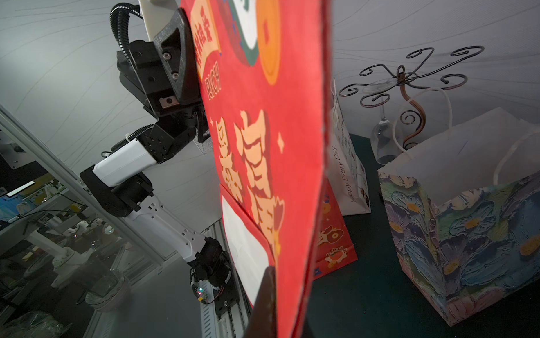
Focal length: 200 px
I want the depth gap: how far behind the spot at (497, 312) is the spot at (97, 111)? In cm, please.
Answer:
Close to 33.0 cm.
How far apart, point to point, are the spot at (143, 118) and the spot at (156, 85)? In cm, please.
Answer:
It comes to 57.4 cm.
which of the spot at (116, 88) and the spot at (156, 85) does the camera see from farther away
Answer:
The spot at (116, 88), I'd say.
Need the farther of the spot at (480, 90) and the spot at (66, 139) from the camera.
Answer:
the spot at (66, 139)
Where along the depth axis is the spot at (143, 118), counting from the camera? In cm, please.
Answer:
69.5 cm or so.
